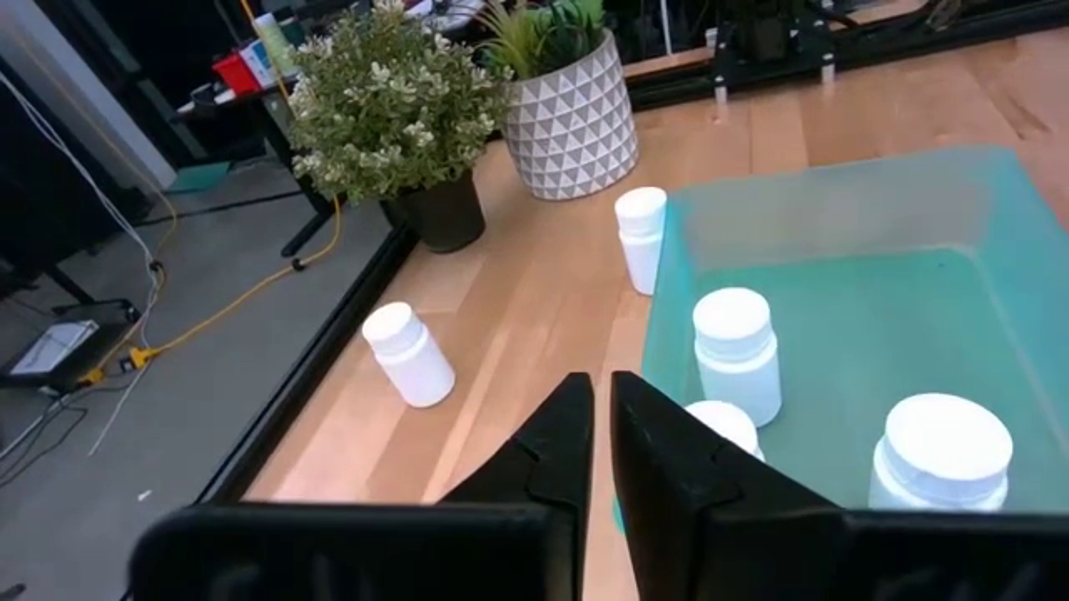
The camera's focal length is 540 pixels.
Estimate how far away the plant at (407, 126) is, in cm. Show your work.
Physical size ≈ 16.3 cm
Edges: (294, 55), (470, 166)
Apparent size = √((470 - 294)² + (166 - 55)²) = 208 px
Distance = focal length · physical size / apparent size = 540 · 16.3 / 208 = 42.3 cm
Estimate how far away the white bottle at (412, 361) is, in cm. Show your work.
Physical size ≈ 8.0 cm
Edges: (378, 309), (440, 402)
Apparent size = √((440 - 378)² + (402 - 309)²) = 112 px
Distance = focal length · physical size / apparent size = 540 · 8.0 / 112 = 38.6 cm
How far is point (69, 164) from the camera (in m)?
3.636
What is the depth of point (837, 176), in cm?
34.0
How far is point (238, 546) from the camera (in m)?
0.036
